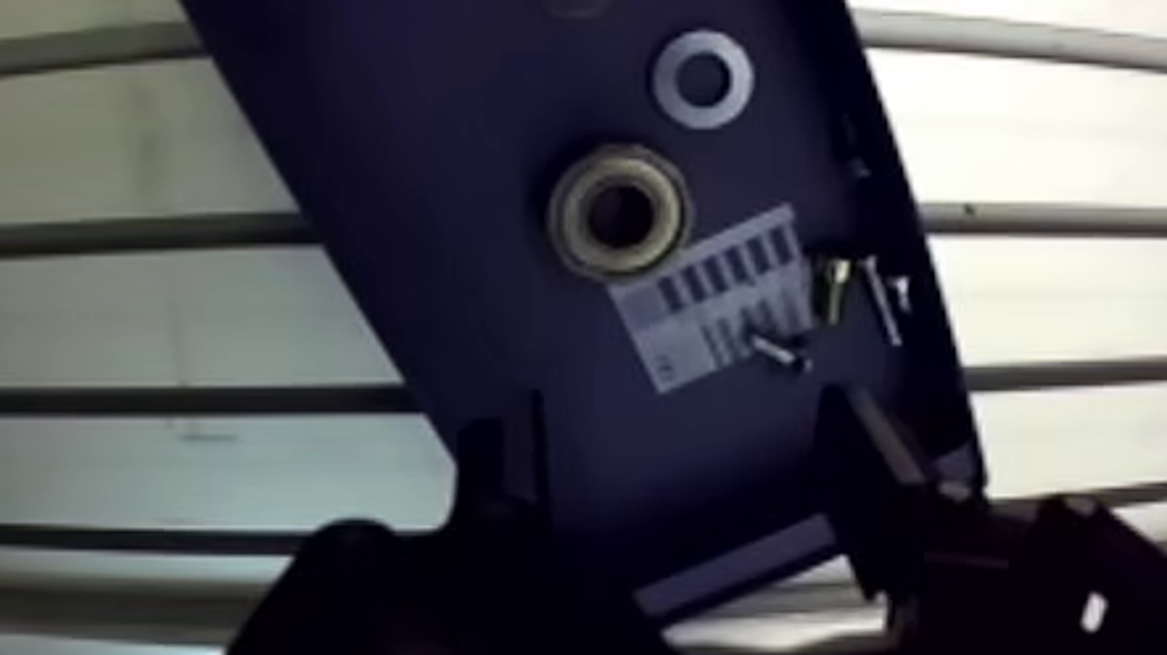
With respect to the metal bearing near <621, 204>, the dark tray near <429, 91> is positioned to the left in the frame.
Horizontally in the image, the dark tray near <429, 91> is, relative to the small label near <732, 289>, to the left.
The dark tray near <429, 91> is the target; the vertical direction the small label needs to travel in the image is up.
In image terms, the vertical direction the metal bearing must move to reach the dark tray near <429, 91> is up.
